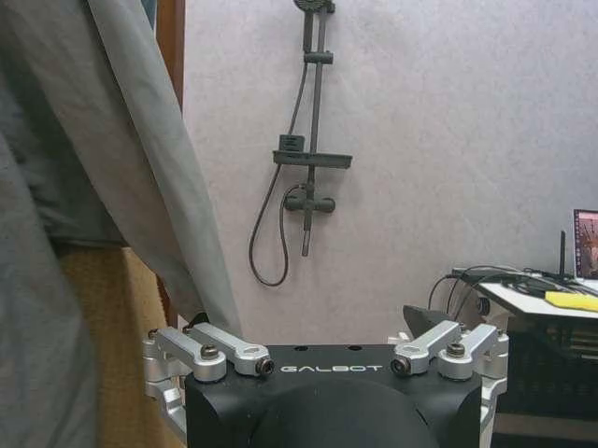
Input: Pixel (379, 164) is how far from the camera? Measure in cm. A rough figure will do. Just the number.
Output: 141
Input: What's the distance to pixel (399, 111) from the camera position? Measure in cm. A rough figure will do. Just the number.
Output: 138
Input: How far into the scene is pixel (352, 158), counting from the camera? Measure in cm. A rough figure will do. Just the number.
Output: 131
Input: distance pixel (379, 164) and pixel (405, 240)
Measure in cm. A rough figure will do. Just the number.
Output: 31
